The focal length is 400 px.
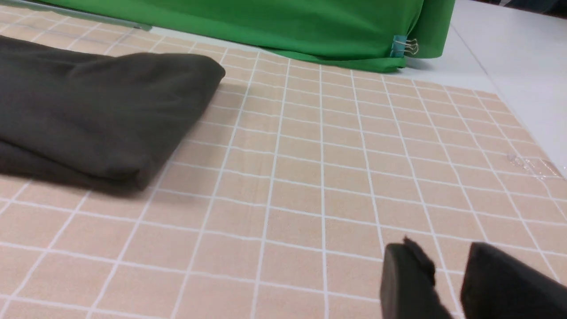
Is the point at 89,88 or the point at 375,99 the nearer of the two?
the point at 89,88

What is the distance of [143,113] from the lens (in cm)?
38.5

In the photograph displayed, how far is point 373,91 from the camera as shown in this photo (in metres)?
0.562

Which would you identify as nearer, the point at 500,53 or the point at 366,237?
the point at 366,237

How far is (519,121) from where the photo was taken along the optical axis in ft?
1.819

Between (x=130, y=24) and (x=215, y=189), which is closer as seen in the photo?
(x=215, y=189)

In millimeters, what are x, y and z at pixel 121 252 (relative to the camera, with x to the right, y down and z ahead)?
(-118, 59, 280)

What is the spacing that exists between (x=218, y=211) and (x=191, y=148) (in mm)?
89

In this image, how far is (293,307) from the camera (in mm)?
269

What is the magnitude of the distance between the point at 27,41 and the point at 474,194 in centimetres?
53.9

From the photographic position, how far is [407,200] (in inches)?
14.92

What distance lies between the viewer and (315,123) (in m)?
0.465

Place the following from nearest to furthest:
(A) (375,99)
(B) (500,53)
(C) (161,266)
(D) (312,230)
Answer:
1. (C) (161,266)
2. (D) (312,230)
3. (A) (375,99)
4. (B) (500,53)

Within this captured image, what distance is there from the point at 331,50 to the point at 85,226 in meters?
0.433

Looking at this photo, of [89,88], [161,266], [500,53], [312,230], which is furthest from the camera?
[500,53]

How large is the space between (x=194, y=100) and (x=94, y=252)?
0.190 m

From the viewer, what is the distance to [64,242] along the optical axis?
279mm

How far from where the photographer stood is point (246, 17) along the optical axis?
59.2 cm

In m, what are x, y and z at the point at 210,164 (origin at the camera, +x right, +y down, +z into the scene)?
(-0.075, -0.002, 0.373)

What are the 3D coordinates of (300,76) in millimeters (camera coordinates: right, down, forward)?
(13, -126, 560)

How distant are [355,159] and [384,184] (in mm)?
44

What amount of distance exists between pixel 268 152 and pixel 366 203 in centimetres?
10.9

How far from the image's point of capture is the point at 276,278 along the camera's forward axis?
28.5 centimetres
